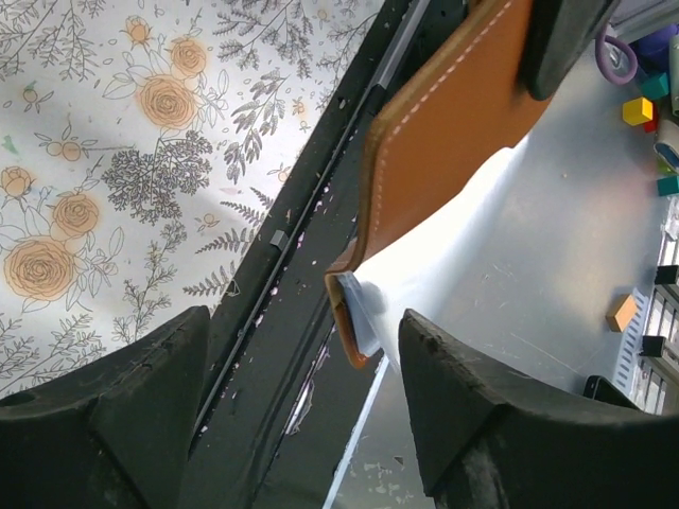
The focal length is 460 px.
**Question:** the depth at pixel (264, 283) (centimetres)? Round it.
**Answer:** 36 cm.

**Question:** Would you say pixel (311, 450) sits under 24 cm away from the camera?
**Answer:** No.

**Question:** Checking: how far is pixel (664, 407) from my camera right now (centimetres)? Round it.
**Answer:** 66 cm.

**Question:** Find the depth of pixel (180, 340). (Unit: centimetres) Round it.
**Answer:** 11 cm.

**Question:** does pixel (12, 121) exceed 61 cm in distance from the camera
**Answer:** No.

